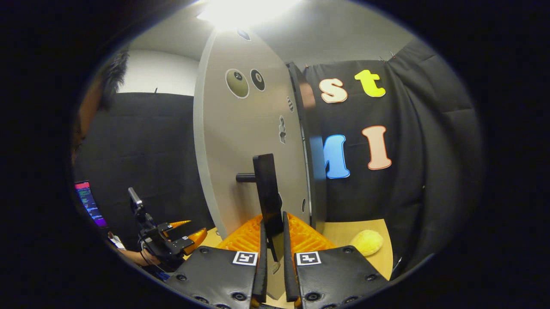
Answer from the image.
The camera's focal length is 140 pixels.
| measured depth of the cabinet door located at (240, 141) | 14.7 cm |
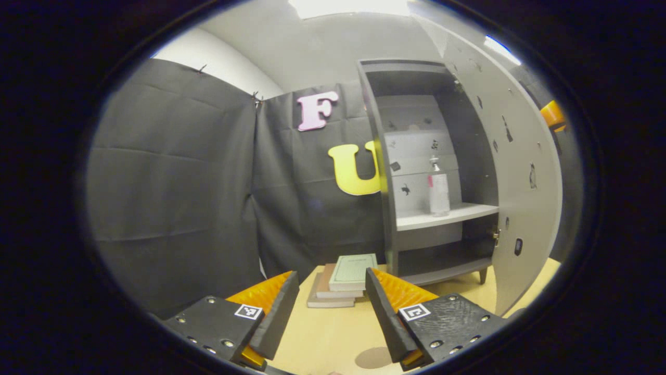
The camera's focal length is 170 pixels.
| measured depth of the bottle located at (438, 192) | 42.9 cm |
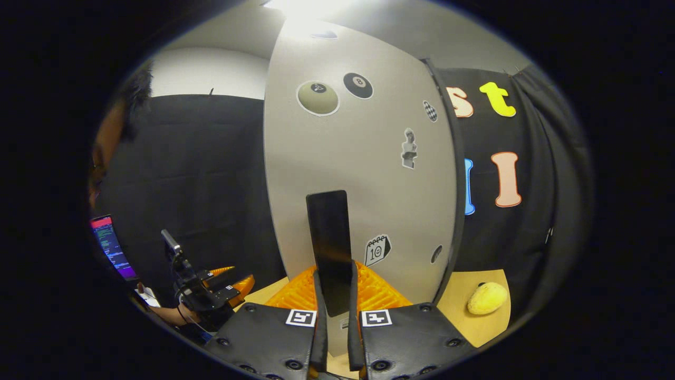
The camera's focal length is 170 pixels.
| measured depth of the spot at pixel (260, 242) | 75.6 cm |
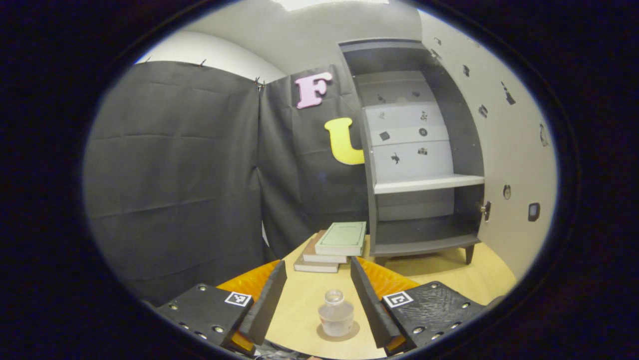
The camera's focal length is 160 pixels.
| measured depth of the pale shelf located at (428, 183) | 36.4 cm |
